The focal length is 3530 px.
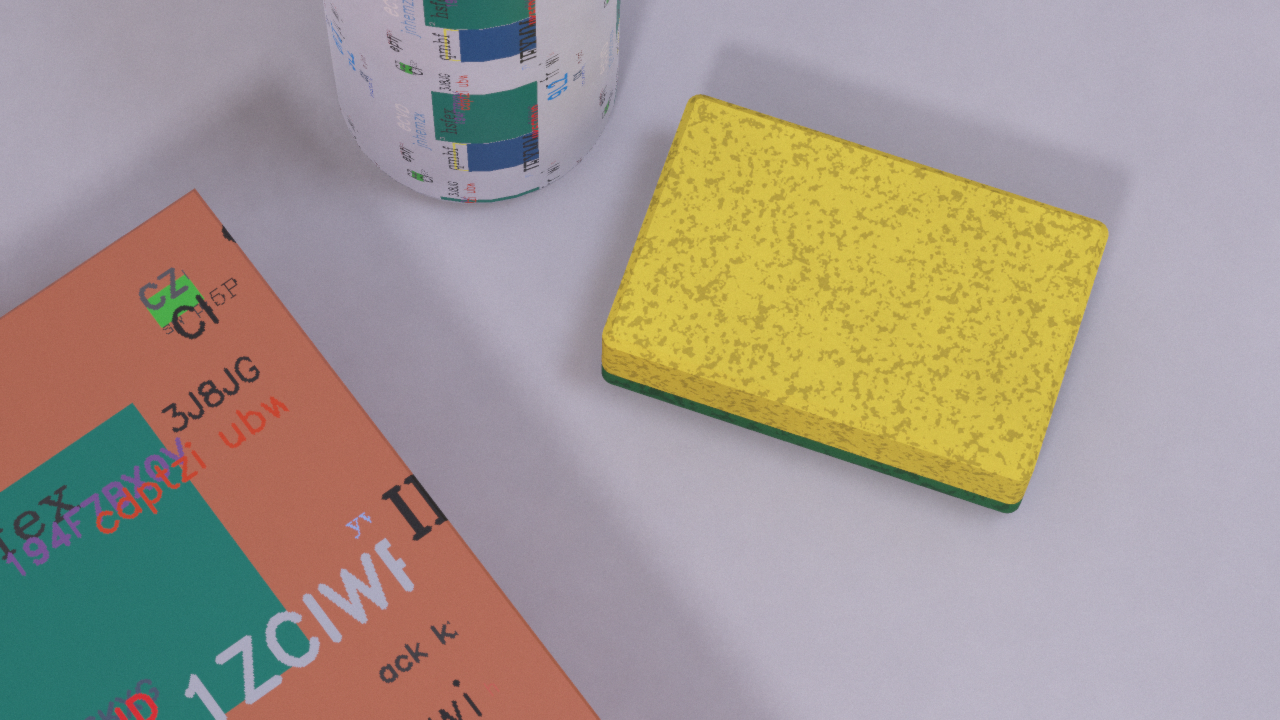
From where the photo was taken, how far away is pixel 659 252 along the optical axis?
0.789 metres

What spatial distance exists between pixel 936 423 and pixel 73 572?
0.190m

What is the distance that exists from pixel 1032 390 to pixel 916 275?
37mm

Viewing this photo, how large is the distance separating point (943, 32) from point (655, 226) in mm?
96

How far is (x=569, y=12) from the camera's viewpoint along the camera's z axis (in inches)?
29.10

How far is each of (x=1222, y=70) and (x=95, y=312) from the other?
0.274 m

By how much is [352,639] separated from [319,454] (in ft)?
0.134

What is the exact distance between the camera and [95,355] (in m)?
0.748

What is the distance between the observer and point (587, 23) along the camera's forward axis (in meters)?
0.754

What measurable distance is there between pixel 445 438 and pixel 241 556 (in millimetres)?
81

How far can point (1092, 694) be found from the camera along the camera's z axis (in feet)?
2.572

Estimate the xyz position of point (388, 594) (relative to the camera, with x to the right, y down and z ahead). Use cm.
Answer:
(-5.2, 4.9, 73.1)

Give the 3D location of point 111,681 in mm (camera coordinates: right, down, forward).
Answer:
(-108, 66, 724)

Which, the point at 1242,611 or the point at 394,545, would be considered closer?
the point at 394,545

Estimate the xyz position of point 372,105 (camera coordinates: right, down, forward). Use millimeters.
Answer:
(-59, -57, 784)

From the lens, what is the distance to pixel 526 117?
0.776 metres

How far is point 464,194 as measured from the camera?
2.661ft

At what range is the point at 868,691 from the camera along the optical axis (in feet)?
2.570

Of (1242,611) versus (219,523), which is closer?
(219,523)

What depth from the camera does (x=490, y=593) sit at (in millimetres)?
732

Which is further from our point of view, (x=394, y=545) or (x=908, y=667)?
(x=908, y=667)
